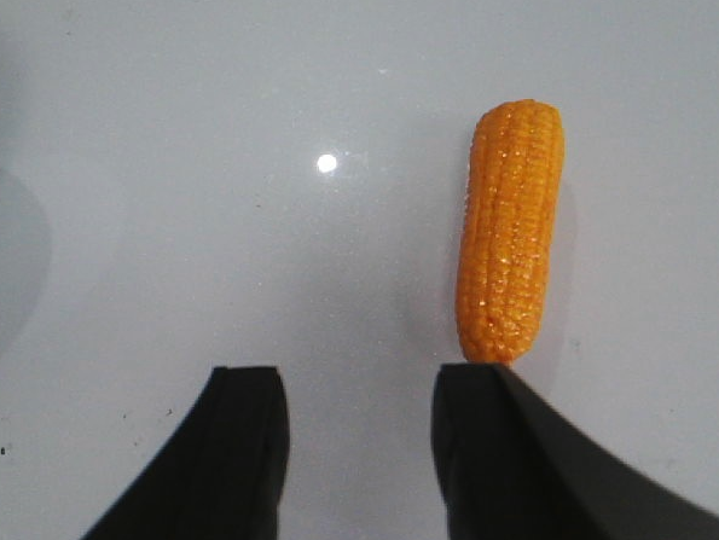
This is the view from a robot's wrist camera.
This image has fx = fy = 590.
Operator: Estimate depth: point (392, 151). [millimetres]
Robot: 336 millimetres
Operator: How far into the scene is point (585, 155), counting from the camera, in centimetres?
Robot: 32.0 centimetres
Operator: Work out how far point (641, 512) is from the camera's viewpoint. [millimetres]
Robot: 73 millimetres
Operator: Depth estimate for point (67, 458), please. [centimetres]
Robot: 29.7 centimetres
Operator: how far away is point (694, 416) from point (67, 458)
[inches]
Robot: 11.6 inches
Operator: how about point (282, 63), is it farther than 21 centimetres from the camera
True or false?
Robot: True
